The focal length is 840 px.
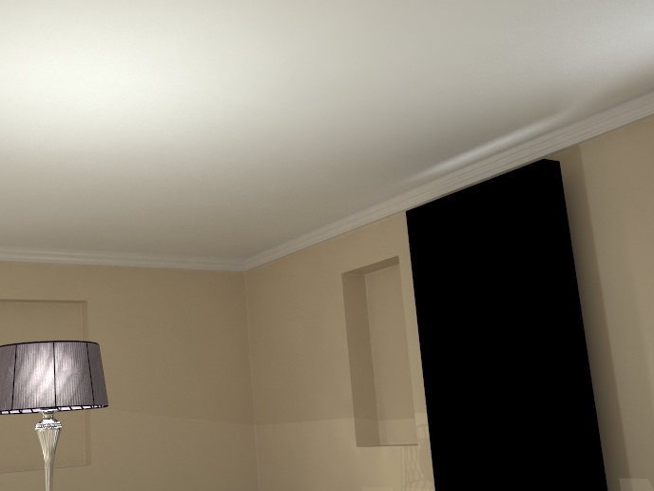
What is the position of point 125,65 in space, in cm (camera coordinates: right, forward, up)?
(-87, 358, 77)

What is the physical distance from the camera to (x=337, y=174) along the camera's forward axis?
5.45 meters

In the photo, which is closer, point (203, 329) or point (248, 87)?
point (248, 87)

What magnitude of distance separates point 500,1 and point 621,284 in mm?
1928

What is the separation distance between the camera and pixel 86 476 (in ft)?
21.7

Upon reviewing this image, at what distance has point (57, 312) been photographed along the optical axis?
6.91 metres

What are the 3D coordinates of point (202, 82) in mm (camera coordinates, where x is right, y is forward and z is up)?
(-568, 3828, 746)

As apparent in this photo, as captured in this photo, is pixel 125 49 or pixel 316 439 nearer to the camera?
pixel 125 49

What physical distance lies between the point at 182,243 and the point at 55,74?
11.5 feet

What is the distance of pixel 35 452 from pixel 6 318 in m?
1.09

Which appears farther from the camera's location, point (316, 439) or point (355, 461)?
point (316, 439)

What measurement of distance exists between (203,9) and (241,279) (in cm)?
484

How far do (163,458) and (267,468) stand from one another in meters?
0.94

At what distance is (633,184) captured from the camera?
15.0ft

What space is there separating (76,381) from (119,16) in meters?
1.40

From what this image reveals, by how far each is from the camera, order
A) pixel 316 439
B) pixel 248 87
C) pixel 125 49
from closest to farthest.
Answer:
pixel 125 49, pixel 248 87, pixel 316 439

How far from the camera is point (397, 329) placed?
6.41 metres

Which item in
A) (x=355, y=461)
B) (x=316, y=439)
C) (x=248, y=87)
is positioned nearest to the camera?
(x=248, y=87)

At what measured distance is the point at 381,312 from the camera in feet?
21.6

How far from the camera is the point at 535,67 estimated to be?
158 inches

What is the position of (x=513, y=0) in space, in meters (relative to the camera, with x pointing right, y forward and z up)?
(0.73, 3.34, 0.96)

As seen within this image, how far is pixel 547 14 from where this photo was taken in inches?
137

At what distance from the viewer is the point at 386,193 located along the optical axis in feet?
19.7
